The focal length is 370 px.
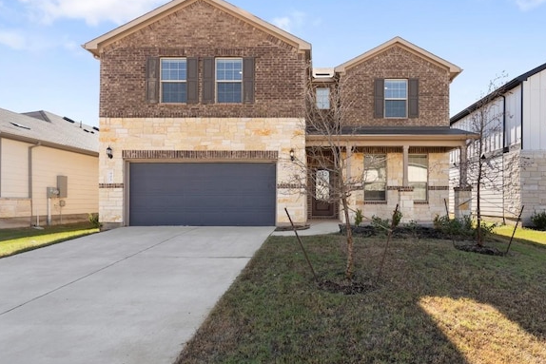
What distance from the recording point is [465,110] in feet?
57.0

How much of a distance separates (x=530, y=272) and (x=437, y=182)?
7.86m

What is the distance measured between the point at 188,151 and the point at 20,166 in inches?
269

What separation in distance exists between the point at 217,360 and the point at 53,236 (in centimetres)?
982

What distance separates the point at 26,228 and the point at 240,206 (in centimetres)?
787

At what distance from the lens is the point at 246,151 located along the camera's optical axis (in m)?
12.1

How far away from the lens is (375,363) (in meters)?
3.33

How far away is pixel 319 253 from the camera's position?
766 centimetres

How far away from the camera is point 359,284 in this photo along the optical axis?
5573 millimetres

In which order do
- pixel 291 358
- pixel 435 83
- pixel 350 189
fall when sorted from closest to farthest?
pixel 291 358
pixel 350 189
pixel 435 83

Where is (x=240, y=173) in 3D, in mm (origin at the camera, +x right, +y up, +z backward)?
(-1090, 288, -12341)

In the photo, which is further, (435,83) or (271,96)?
(435,83)

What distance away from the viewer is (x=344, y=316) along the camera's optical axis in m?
4.36

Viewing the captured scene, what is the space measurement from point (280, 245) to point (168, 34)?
8140 millimetres

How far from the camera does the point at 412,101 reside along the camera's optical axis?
1434 centimetres

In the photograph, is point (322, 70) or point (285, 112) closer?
point (285, 112)

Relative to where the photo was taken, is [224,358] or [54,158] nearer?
[224,358]

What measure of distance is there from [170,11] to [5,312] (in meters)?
10.3

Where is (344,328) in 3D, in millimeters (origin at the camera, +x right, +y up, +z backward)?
(773, -1577, -4066)

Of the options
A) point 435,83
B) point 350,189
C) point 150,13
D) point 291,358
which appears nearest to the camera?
point 291,358

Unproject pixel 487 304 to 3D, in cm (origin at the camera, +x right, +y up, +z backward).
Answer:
(279, -160, -494)

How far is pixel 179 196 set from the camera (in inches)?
488

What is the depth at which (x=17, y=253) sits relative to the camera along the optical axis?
828 cm
